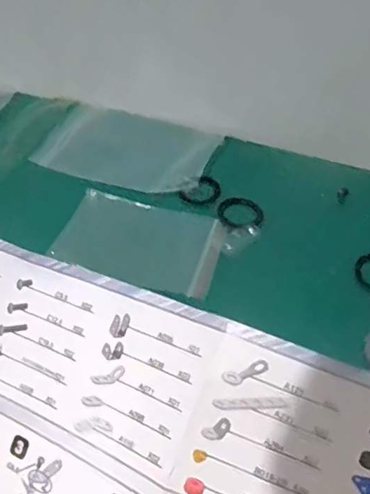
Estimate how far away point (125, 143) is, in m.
0.518
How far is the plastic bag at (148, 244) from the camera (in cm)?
43.7
